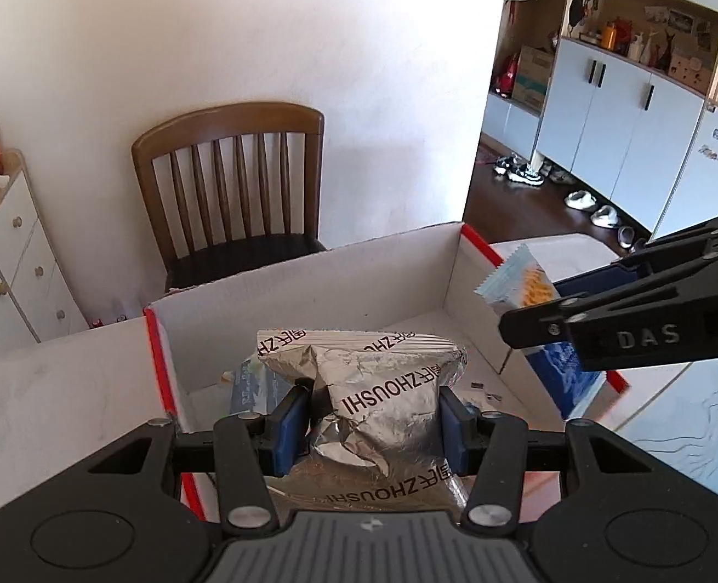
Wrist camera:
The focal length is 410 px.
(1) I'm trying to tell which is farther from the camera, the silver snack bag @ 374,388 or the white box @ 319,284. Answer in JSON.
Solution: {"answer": "white box"}
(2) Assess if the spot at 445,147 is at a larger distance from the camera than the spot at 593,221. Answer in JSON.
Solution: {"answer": false}
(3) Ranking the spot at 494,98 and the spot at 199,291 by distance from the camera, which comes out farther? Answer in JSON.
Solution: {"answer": "spot at 494,98"}
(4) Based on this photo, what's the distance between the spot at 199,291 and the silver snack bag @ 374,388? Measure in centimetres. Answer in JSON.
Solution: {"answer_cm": 19.1}
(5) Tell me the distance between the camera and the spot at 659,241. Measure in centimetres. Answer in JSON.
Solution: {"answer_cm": 16.6}
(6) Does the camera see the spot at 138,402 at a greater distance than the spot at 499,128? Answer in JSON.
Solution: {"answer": false}
